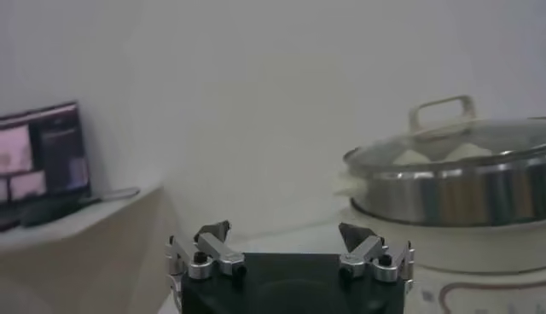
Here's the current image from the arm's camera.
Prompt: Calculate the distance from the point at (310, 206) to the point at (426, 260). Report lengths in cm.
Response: 43.7

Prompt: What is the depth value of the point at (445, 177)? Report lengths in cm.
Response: 29.3

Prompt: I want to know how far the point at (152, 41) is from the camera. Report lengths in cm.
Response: 75.9

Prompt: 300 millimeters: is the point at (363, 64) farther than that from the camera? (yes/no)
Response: Yes

